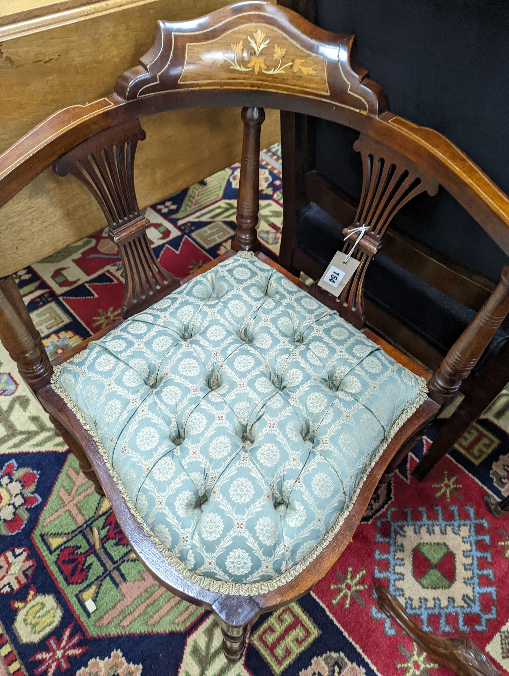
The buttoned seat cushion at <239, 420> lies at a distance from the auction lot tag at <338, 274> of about 27.9 cm.
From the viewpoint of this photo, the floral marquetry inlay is 74.5 cm away.
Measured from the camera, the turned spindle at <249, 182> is 89.7 cm away.
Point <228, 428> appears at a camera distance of 71.6 cm.
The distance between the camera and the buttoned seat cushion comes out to 72.8 cm.
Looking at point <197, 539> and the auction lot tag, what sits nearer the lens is point <197, 539>.
